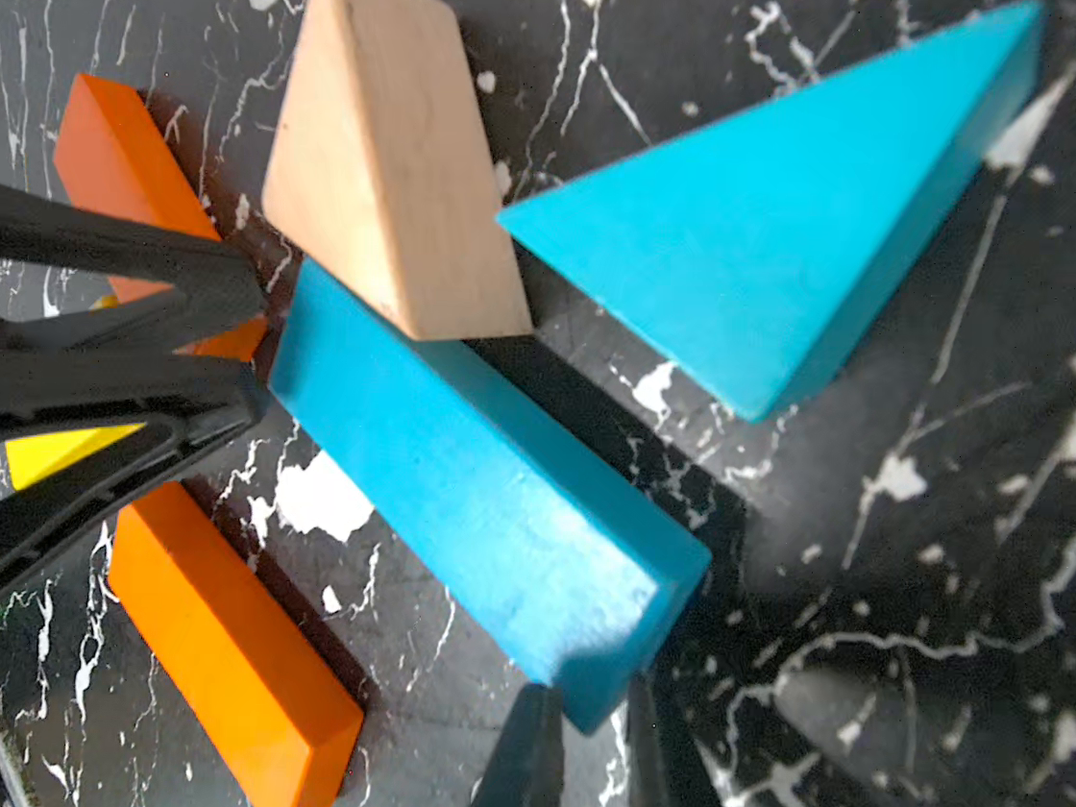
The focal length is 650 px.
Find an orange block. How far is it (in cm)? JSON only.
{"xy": [281, 717], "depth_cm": 13.6}
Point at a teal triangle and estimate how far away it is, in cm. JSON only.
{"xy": [749, 236], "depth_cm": 6.3}
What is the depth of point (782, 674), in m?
0.093
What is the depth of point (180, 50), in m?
0.171
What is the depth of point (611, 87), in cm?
10.3
